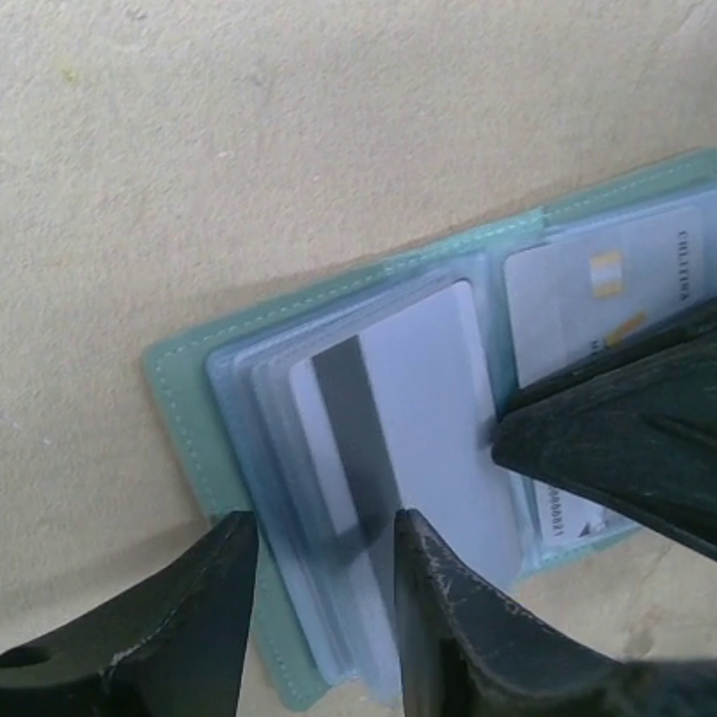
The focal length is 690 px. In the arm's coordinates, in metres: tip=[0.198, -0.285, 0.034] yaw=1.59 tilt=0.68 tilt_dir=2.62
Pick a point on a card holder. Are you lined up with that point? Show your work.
Card holder: at (295, 414)
Where the gripper would land, going straight down: (310, 511)
Offset right in the picture ≈ -0.004 m
Offset up in the picture ≈ 0.024 m
Picture right, in the arm's axes = (cos(yaw), sin(yaw)) = (cos(1.59), sin(1.59)) = (-0.019, 1.000)
Picture up, in the arm's axes = (-sin(yaw), cos(yaw)) = (-1.000, -0.019)
Move = offset right × picture right + offset up × picture up = -0.004 × (-0.019, 1.000) + 0.024 × (-1.000, -0.019) = (-0.024, -0.004) m
Goal = tip + move = (0.198, -0.285) + (-0.024, -0.004) = (0.174, -0.289) m
Distance to move = √((-0.024)² + (-0.004)²) = 0.024 m
Lined up (within 0.02 m)? 0.024 ≥ 0.02, so no
